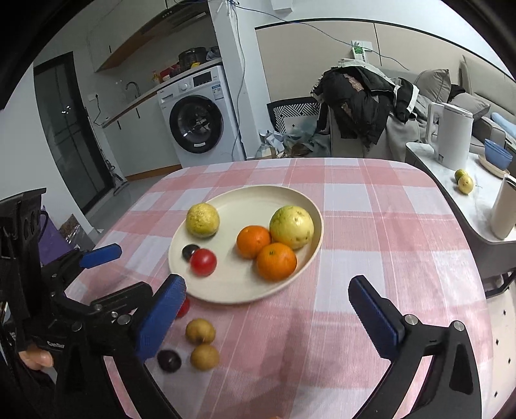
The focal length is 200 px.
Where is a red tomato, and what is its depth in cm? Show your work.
Position in the image: (203, 261)
Edge pixels: (203, 248), (203, 276)
Apparent span = 276 − 248 = 28 px
Physical span ≈ 3.2 cm
Depth = focal length × physical span / apparent span = 200 × 3.2 / 28 = 22.9 cm
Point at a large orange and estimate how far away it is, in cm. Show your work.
Position in the image: (276, 261)
Edge pixels: (261, 276), (290, 248)
Apparent span = √((290 − 261)² + (276 − 248)²) = 40 px
Physical span ≈ 4.0 cm
Depth = focal length × physical span / apparent span = 200 × 4.0 / 40 = 20.0 cm
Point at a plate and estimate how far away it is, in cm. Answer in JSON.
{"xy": [235, 282], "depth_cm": 21.2}
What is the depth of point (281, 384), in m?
0.12
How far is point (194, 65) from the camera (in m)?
1.13
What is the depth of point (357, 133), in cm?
87.5
